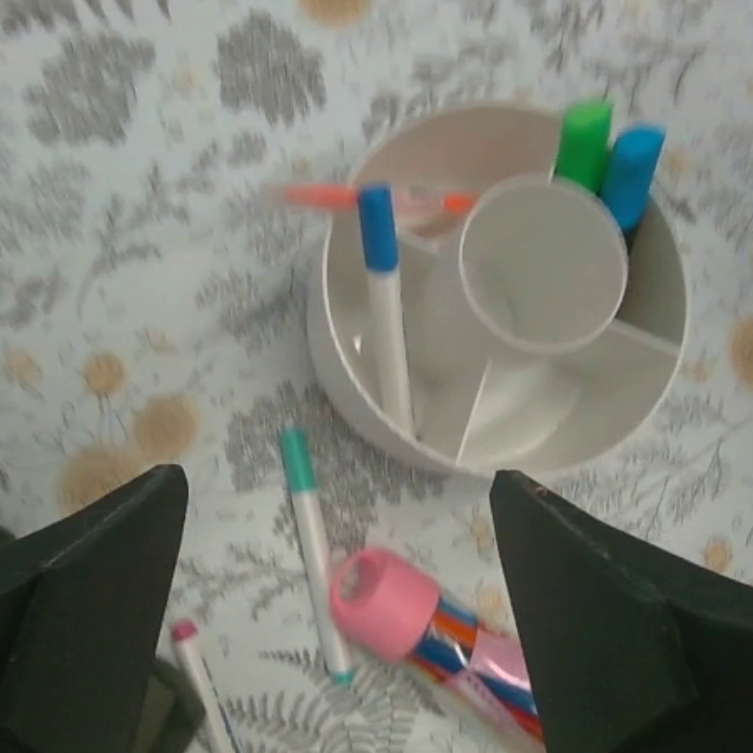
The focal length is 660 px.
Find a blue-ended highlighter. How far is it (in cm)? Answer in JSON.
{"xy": [633, 172], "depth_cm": 24.3}
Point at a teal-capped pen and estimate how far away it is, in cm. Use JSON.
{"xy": [314, 556], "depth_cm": 31.5}
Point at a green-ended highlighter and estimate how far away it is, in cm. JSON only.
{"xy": [585, 144], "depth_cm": 24.3}
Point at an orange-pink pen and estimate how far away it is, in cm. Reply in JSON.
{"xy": [324, 196], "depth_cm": 24.1}
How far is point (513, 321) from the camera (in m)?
0.252
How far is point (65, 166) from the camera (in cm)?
32.0
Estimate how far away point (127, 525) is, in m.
0.113
